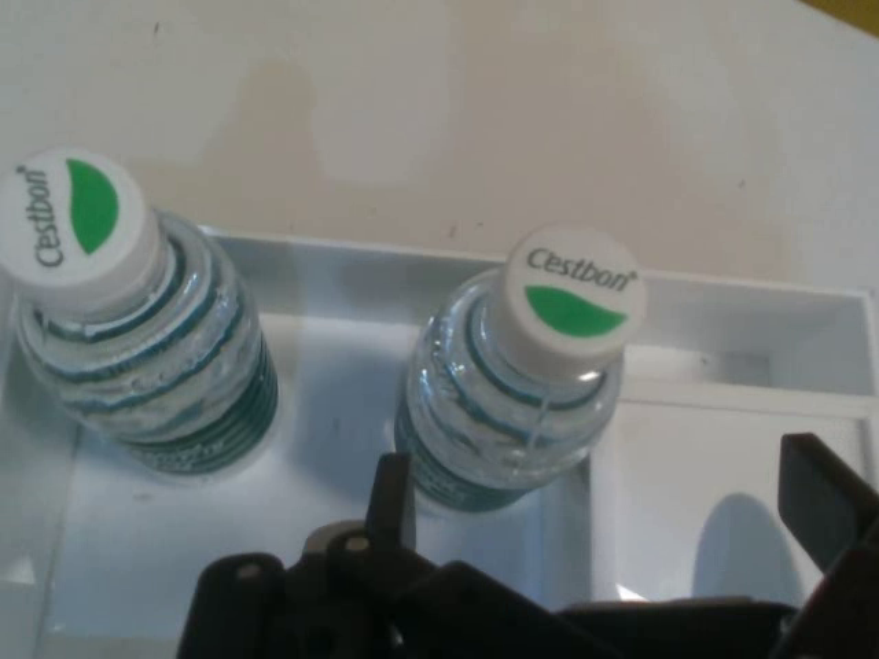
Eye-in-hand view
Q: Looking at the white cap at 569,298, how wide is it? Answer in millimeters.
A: 30 mm.
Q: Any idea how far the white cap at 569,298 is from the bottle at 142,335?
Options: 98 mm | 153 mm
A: 98 mm
